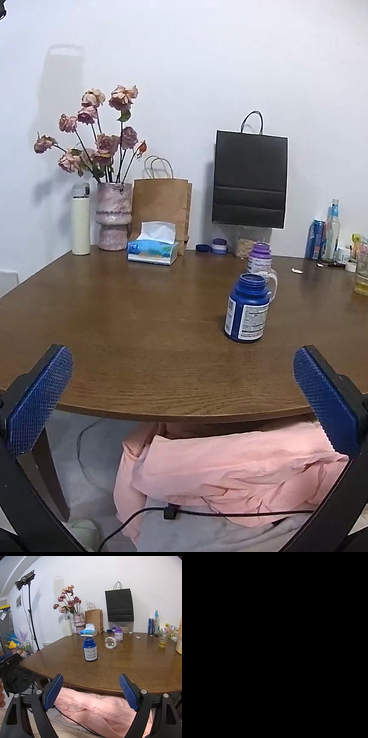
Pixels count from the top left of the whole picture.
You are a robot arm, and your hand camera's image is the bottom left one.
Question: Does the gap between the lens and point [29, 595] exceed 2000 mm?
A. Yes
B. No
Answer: B

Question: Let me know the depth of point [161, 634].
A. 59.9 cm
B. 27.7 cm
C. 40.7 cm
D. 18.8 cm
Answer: C

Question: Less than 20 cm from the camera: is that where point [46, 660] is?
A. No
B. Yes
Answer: A

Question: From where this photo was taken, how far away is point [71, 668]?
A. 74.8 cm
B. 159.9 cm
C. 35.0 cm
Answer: C

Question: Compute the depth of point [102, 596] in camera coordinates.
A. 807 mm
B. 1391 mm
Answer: A

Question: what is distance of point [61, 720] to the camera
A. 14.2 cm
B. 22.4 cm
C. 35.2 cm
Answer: B

